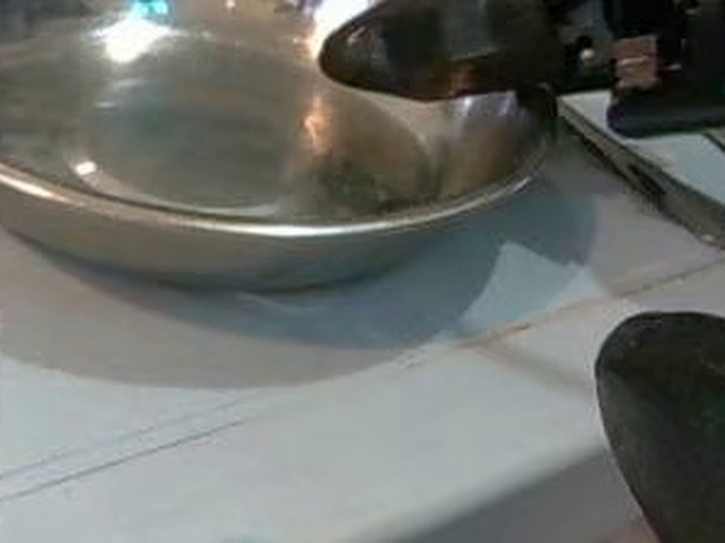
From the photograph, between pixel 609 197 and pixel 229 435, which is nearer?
pixel 229 435

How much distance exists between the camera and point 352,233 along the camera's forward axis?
18.7 centimetres

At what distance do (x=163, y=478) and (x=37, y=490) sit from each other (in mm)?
20

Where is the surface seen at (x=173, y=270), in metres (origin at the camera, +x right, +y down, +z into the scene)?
(-0.038, 0.000, 0.192)

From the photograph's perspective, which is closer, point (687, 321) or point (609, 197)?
point (687, 321)

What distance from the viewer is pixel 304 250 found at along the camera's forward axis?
19.0 centimetres

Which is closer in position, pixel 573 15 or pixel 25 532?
pixel 25 532

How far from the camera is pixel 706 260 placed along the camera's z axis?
243mm

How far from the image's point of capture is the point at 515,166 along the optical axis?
21.2cm

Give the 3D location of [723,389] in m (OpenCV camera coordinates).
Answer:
(0.030, 0.010, 0.088)

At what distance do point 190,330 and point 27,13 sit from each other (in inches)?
4.57

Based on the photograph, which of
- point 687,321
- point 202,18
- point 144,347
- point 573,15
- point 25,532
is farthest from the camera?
point 202,18

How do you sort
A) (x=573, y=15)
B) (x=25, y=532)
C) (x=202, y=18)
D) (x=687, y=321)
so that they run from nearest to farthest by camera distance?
1. (x=687, y=321)
2. (x=25, y=532)
3. (x=573, y=15)
4. (x=202, y=18)

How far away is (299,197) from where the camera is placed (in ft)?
0.788

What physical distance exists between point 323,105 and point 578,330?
0.095 metres

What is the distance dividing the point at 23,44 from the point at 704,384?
0.208 m

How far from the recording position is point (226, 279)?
19.6cm

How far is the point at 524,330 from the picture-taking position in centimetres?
21.0

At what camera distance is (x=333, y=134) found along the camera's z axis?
25.8 cm

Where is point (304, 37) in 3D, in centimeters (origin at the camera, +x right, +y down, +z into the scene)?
(-1.7, -6.6, 28.0)

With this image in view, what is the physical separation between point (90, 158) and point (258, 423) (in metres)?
0.093

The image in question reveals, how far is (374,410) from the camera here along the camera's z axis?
182 mm

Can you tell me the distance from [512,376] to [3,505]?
0.099m
